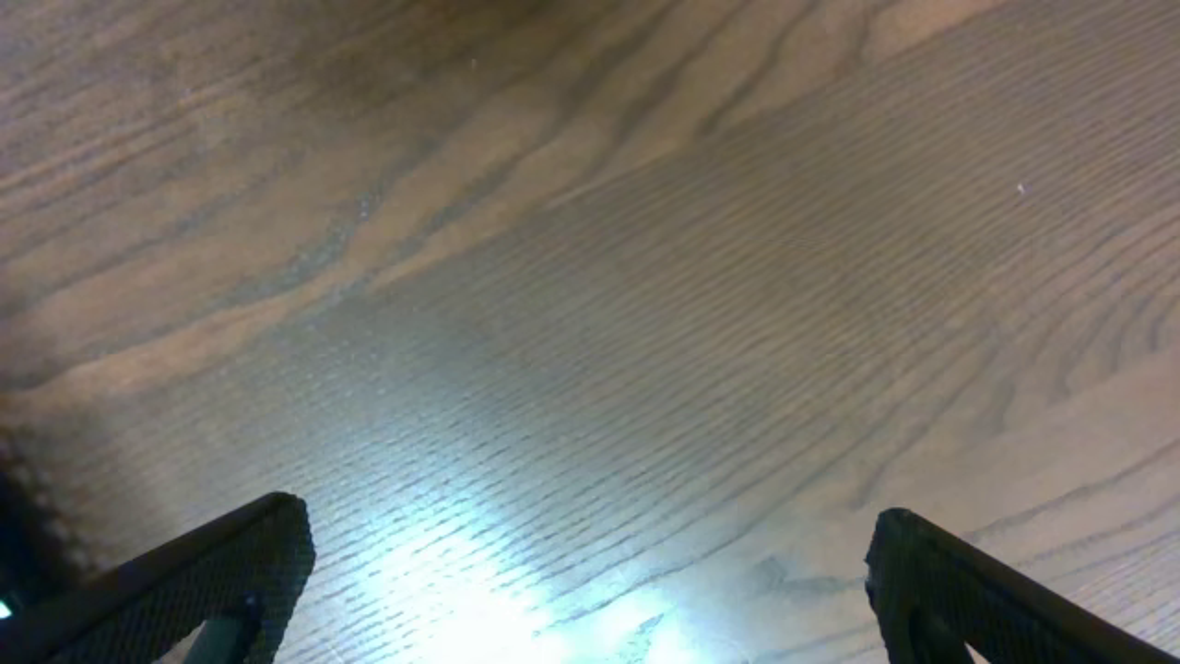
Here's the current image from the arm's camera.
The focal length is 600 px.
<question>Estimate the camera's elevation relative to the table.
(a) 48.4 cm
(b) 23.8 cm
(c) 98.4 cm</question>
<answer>(b) 23.8 cm</answer>
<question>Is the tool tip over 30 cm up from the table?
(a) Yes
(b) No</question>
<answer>(b) No</answer>
